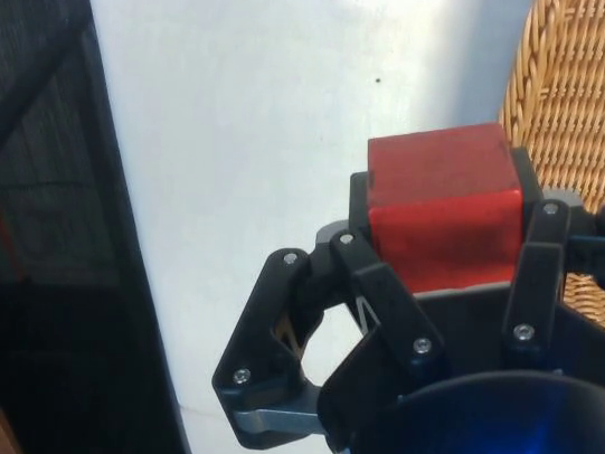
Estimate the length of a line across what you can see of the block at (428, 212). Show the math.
Real span ~ 4.1 cm
Opposite edges: (368, 220), (522, 200)
Span in the image = sqrt((522 - 368)**2 + (220 - 200)**2) = 155 px
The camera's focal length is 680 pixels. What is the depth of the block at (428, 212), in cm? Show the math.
Distance = focal length * real span / span in the image = 680 * 4.1 / 155 = 18.0 cm
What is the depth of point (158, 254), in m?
0.524
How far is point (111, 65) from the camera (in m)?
0.418
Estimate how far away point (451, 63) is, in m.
0.416
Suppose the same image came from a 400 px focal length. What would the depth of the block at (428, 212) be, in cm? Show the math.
Distance = focal length * real span / span in the image = 400 * 4.1 / 155 = 10.6 cm
